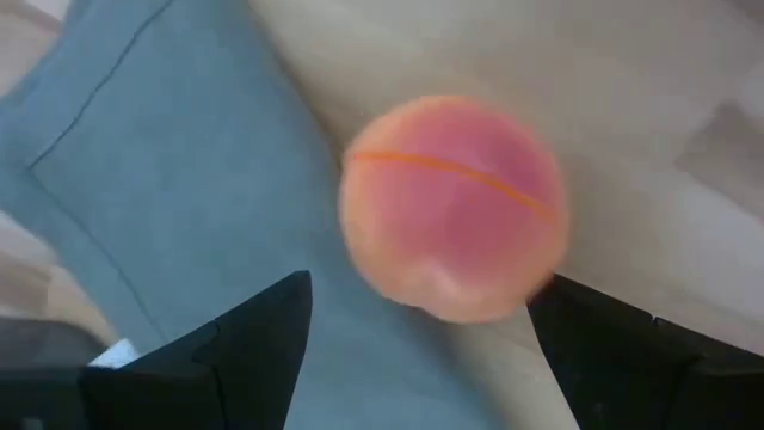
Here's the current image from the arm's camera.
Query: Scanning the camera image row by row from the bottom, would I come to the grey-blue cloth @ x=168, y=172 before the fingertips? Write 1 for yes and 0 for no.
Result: 0.
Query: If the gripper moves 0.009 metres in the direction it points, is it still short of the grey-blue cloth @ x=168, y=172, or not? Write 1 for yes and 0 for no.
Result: 1
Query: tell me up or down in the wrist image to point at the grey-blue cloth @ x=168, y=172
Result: Up from the camera's view.
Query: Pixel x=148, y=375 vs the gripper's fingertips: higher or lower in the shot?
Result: In the shot, pixel x=148, y=375 appears lower than the gripper's fingertips.
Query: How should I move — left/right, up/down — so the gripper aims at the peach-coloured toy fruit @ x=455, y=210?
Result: 0.005 metres right and 0.028 metres up, then it's aligned.
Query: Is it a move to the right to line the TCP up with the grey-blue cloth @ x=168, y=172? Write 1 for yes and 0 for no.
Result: 0
